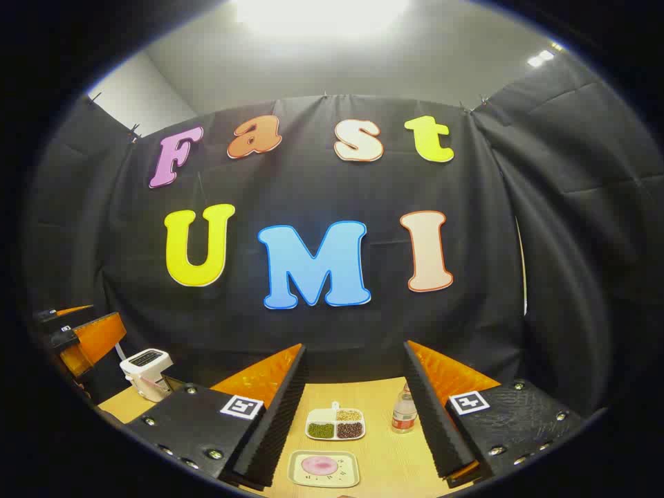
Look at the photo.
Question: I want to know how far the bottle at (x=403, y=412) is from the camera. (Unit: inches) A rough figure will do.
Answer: approximately 13 in

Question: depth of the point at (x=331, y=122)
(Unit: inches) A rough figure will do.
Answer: approximately 28 in

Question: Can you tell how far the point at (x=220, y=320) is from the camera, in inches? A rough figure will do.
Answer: approximately 26 in

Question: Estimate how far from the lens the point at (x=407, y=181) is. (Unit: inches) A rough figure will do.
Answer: approximately 26 in

